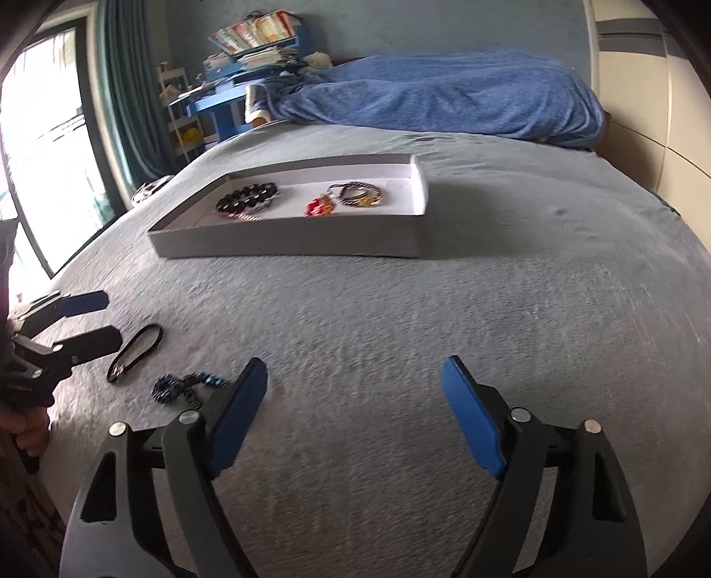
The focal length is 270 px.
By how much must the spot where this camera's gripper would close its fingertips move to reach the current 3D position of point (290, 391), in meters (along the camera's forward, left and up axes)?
(0.006, 0.033, -0.016)

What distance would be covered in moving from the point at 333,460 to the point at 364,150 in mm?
541

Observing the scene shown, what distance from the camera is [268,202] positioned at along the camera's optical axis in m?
0.33

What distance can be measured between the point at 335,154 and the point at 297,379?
481mm

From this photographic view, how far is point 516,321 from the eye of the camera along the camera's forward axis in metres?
0.15

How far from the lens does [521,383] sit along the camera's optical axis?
0.12m

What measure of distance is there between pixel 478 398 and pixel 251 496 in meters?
0.10

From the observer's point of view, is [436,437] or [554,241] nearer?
[436,437]

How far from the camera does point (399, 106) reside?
2.567 feet

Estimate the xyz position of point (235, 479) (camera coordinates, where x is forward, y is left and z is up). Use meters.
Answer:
(0.097, 0.054, -0.087)

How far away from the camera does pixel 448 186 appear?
331 mm

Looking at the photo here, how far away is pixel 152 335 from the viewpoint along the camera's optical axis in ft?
0.57

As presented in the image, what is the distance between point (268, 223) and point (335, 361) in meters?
0.12

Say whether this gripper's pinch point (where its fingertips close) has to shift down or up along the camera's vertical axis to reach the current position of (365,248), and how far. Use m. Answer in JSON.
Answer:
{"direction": "up", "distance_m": 0.070}

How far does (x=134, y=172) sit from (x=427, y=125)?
6.218 feet

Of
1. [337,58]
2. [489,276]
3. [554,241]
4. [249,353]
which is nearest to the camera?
[249,353]

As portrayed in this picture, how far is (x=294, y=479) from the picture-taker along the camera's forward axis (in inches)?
3.85

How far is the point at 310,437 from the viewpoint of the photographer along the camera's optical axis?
114 millimetres

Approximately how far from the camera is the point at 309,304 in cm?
18.4

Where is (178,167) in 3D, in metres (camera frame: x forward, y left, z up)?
(1.725, 1.407, 1.011)

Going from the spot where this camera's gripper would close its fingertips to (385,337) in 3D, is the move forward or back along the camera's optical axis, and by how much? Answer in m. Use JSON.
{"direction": "forward", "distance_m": 0.027}

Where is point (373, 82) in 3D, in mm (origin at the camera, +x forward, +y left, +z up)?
(829, -84, 812)

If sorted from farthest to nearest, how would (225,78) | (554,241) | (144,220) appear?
(225,78), (144,220), (554,241)

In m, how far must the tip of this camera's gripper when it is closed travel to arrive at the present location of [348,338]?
0.03

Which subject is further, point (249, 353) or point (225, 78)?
point (225, 78)

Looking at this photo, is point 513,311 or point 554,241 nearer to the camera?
point 513,311

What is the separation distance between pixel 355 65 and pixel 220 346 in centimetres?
135.5
